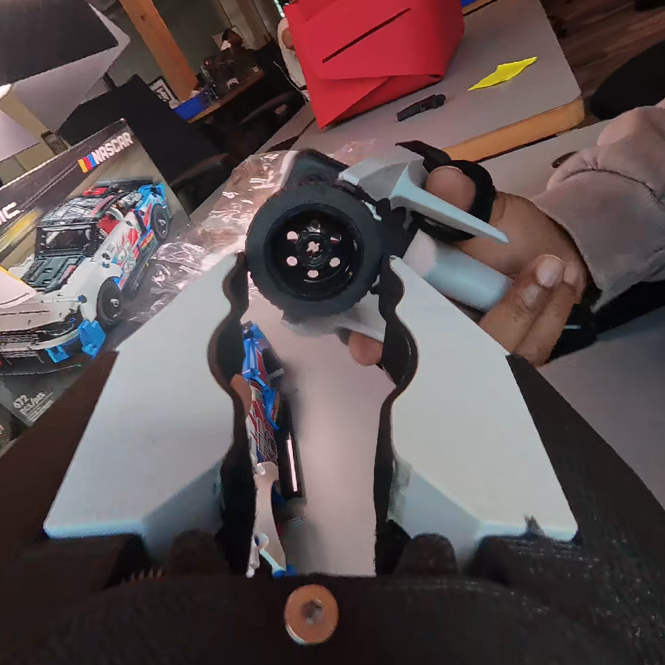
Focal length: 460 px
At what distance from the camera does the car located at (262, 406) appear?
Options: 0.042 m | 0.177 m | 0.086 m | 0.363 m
0.363 m
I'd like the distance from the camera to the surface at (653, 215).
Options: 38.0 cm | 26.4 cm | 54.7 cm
26.4 cm
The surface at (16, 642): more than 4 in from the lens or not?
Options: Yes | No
No
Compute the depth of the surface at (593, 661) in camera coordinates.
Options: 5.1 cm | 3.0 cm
5.1 cm
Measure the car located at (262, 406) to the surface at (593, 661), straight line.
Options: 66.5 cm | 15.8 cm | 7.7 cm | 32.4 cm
32.4 cm
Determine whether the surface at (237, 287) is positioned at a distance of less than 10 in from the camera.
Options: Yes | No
Yes
